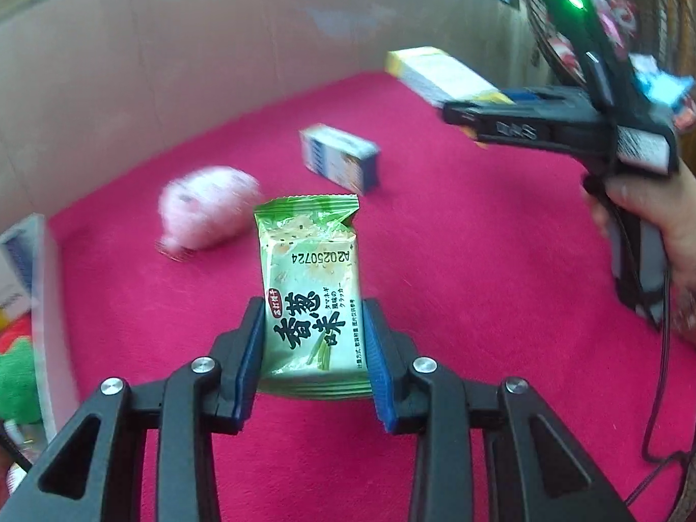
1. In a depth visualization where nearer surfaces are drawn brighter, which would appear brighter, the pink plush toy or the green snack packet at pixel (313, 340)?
the green snack packet
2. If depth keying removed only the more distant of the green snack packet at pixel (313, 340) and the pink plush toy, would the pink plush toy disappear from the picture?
yes
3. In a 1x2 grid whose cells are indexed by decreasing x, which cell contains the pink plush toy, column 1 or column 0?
column 1
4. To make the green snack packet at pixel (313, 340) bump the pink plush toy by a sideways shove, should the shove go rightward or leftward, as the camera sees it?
leftward
